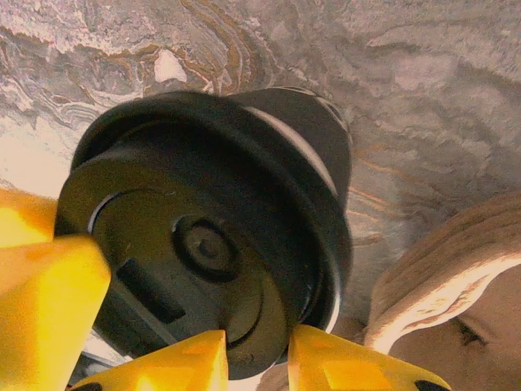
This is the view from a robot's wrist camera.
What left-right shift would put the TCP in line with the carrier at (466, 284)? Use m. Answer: Something like 0.069 metres right.
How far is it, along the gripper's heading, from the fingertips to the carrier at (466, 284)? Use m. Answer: About 0.022 metres.
